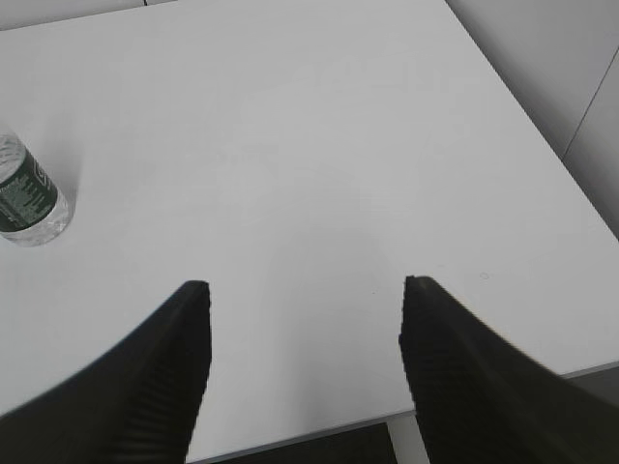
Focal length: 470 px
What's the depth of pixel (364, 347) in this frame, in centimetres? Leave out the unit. 33.8
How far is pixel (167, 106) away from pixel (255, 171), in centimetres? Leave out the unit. 13.5
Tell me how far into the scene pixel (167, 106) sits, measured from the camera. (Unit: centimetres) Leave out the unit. 49.8
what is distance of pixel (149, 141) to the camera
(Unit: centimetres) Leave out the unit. 46.8
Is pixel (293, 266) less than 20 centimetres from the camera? no
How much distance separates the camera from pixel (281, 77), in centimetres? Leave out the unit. 52.0
